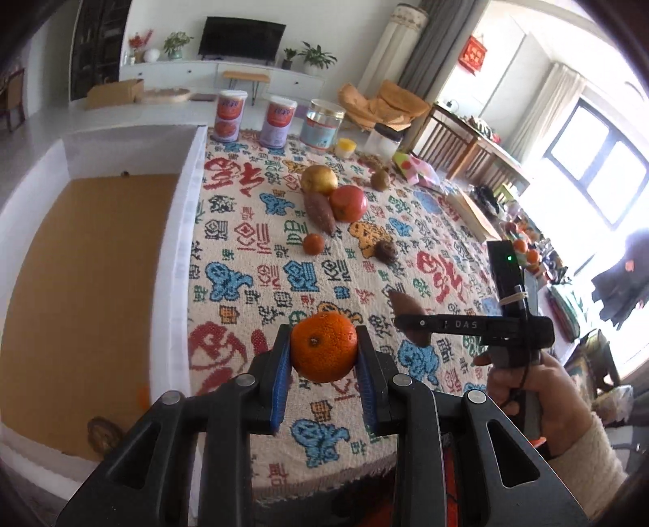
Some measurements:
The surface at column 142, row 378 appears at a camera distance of 185 millimeters.
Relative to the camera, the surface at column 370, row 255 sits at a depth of 412 millimeters.
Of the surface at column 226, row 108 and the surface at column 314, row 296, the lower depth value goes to the surface at column 314, row 296.
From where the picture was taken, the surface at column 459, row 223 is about 636 millimeters away.
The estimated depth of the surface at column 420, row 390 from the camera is 72 millimeters.
